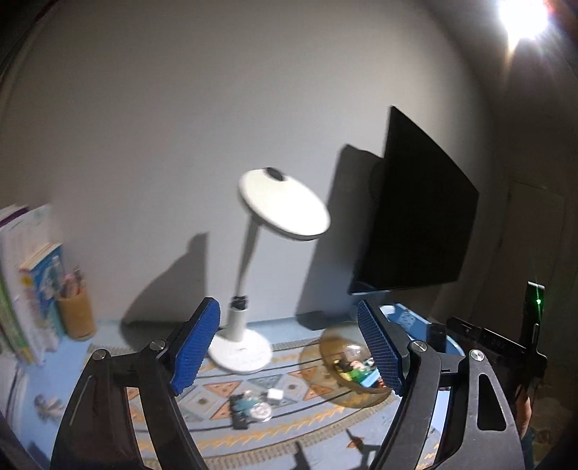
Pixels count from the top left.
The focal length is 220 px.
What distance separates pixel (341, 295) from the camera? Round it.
29 in

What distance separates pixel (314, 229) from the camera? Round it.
13 in

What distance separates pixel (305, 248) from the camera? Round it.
24 in

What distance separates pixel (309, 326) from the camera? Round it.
26 in

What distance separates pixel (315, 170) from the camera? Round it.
21 in

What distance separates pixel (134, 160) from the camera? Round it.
14 in

